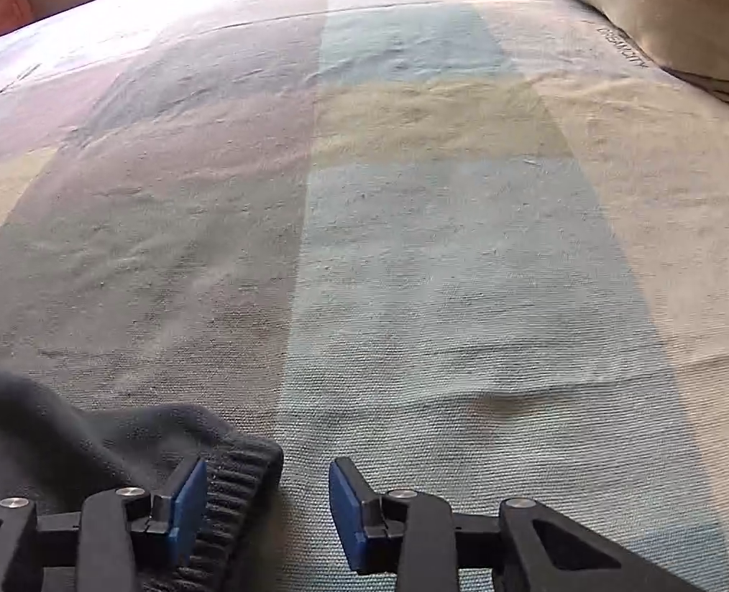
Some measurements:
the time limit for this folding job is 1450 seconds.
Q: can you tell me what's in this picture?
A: a gripper with blue-tipped black fingers is over a patchwork-coloured cloth, with a dark ribbed-edged garment at the lower left and a tan cushion-like object in the top right corner.
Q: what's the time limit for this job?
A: 1450 seconds
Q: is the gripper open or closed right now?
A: the gripper is open, with a clear gap between its two fingers.
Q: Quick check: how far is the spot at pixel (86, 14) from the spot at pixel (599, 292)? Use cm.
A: 122.1 centimeters
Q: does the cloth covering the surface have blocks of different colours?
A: yes, it has patches of several different muted colours.
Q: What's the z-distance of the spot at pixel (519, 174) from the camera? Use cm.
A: 31.2 centimeters
